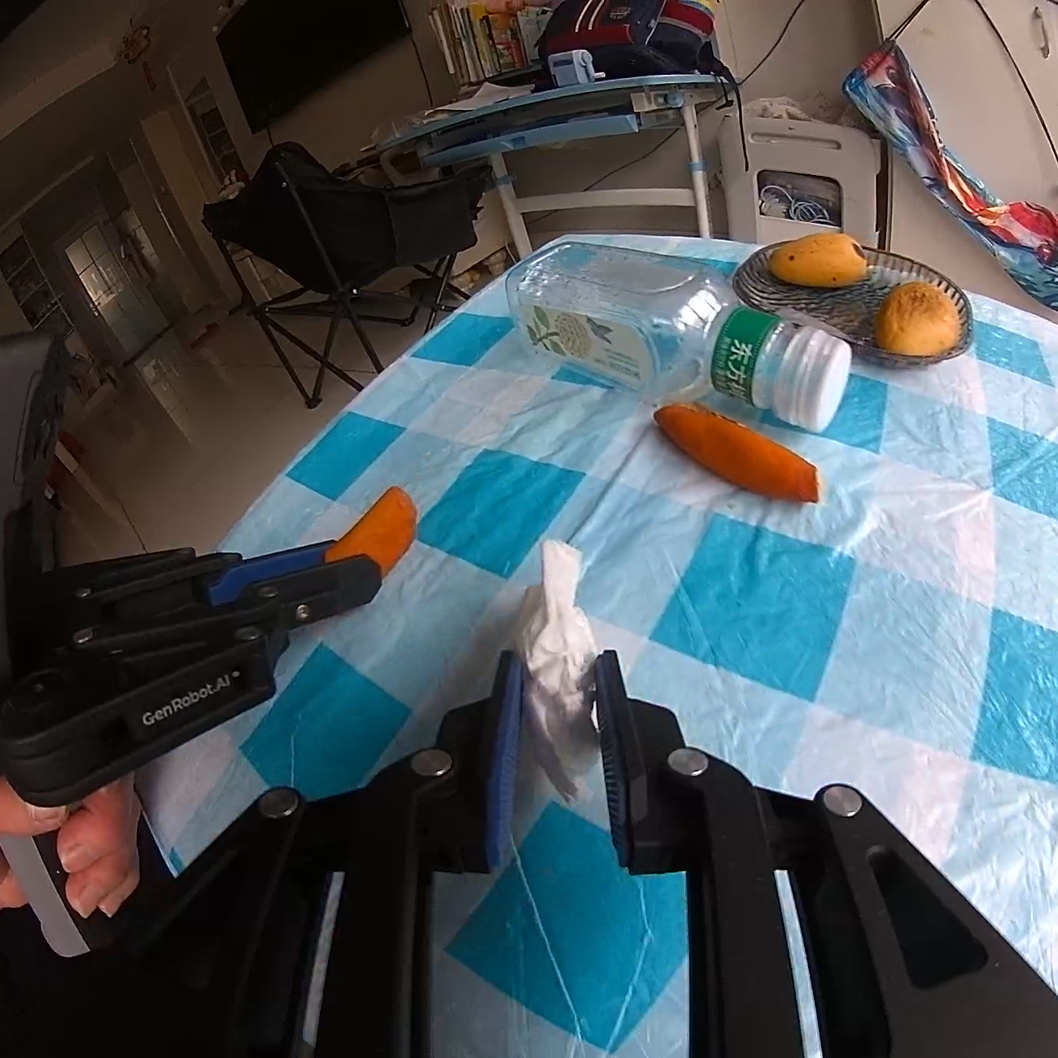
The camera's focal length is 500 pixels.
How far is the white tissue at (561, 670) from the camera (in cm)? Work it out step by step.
Real span ≈ 1.6 cm
Edge pixels: (528, 675), (592, 666)
Span in the image = √((592 − 528)² + (675 − 666)²) = 65 px
Depth = focal length × real span ÷ span in the image = 500 × 1.6 ÷ 65 = 12.3 cm
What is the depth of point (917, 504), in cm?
15.2
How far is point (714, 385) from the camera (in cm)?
18.6
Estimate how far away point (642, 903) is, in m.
0.101
